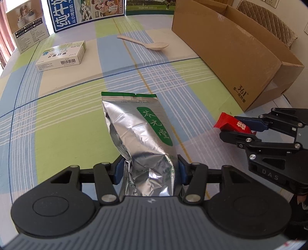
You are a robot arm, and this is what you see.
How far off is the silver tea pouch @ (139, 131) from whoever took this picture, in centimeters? 13.1 centimeters
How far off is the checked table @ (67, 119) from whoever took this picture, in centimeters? 20.3 centimeters
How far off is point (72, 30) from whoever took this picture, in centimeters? 36.6 centimeters
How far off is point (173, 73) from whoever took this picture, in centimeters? 27.4 centimeters
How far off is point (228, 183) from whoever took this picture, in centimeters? 6.8 centimeters
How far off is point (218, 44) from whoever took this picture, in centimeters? 23.7 centimeters
